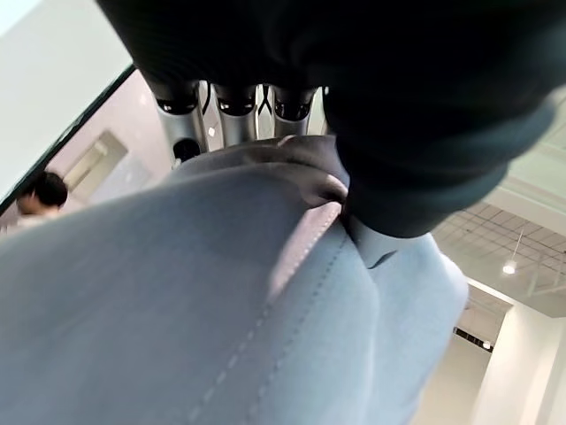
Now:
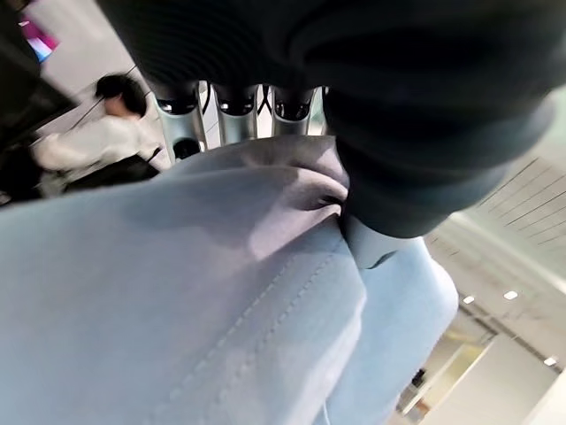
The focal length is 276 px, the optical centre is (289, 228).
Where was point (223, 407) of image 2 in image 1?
out of view
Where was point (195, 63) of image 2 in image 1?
on the gripper
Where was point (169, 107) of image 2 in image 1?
on the gripper
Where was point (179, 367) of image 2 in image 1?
out of view
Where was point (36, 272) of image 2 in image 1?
out of view
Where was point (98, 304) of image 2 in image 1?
out of view
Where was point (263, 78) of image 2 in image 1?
on the gripper
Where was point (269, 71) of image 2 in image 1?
on the gripper
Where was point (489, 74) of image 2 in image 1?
on the gripper
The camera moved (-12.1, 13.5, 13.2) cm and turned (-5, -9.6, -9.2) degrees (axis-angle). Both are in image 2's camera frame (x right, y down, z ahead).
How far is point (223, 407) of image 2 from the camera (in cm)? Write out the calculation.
Match in image 1: out of view, so can't triangulate
Depth by eye ≈ 6.6 cm
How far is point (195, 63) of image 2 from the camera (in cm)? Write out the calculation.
Match in image 1: it moves with the camera, so can't triangulate
Depth by eye ≈ 7.5 cm
